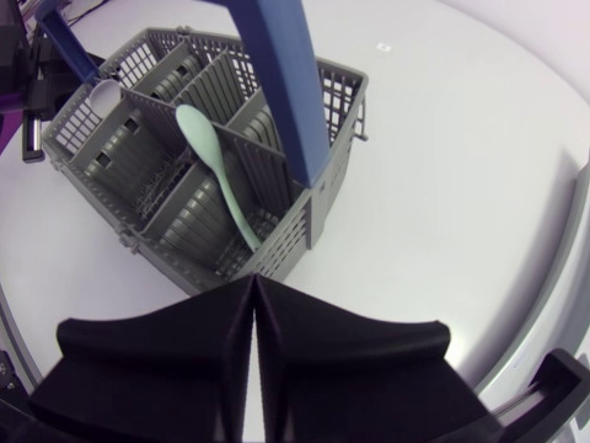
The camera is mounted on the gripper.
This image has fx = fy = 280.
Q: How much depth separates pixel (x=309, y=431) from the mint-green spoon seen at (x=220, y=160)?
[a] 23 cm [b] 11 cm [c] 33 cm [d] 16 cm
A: b
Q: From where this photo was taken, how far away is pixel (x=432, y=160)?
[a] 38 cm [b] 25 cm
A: b
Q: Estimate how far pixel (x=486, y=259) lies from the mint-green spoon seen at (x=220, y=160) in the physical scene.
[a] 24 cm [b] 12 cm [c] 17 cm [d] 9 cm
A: a
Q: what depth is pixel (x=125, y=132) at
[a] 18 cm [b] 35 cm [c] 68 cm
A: a
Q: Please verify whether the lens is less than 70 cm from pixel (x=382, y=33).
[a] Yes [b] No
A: a
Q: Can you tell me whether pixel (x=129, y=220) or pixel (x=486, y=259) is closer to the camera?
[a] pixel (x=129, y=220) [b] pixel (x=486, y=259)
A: a
